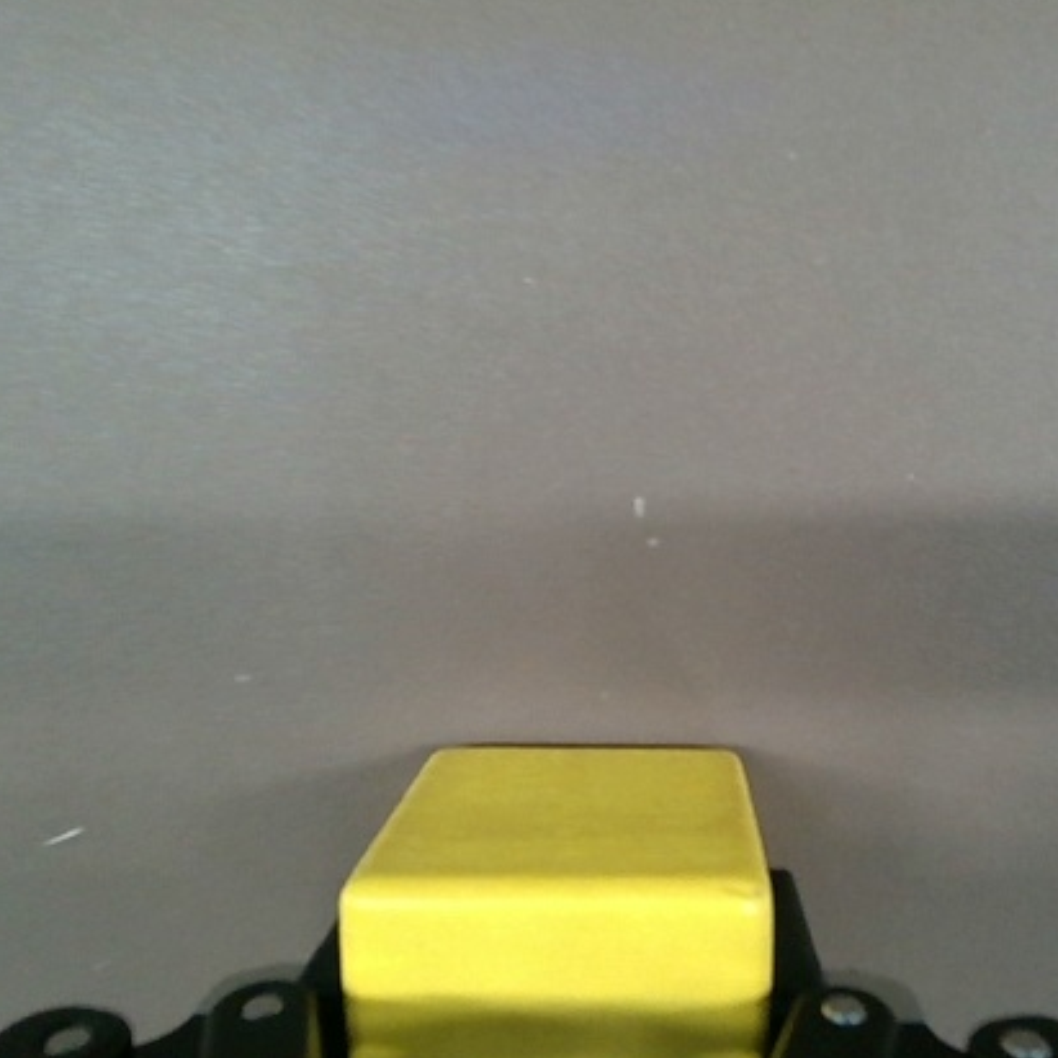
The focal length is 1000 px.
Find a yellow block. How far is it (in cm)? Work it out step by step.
Pixel: (557, 907)
Opposite edges: (343, 962), (770, 962)
Span in the image = 770 − 343 = 427 px
Actual span ≈ 5.0 cm
Distance = focal length × actual span ÷ span in the image = 1000 × 5.0 ÷ 427 = 11.7 cm
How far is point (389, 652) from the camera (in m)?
0.165
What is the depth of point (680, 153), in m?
0.152
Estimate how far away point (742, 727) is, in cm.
16.6
